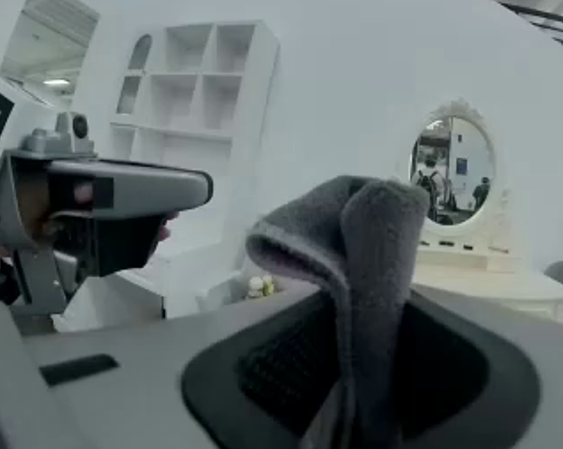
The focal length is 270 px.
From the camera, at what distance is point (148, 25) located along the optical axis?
5.312 feet

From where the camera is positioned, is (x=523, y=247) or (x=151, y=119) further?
(x=151, y=119)

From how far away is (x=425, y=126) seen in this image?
111.0 centimetres

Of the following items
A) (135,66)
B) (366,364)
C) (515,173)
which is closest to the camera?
(366,364)

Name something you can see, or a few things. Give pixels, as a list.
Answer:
- cloth [359, 224]

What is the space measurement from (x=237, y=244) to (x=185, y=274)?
38.5 centimetres

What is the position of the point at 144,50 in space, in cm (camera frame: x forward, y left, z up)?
(147.9, 94.9, 102.6)

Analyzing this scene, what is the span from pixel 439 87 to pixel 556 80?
728mm

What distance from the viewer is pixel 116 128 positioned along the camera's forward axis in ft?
5.255

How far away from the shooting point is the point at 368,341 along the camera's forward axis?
9.6 cm

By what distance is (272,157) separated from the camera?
4.765 ft

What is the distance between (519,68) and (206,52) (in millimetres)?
1740

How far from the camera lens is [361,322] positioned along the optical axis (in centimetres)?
9.5

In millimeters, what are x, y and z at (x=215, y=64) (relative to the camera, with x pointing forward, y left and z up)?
(1322, 405, 837)

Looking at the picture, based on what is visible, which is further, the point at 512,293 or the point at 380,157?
the point at 380,157

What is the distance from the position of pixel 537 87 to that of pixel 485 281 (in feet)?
3.525

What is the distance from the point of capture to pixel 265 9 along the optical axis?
1.364 m

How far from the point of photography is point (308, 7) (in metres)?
1.264
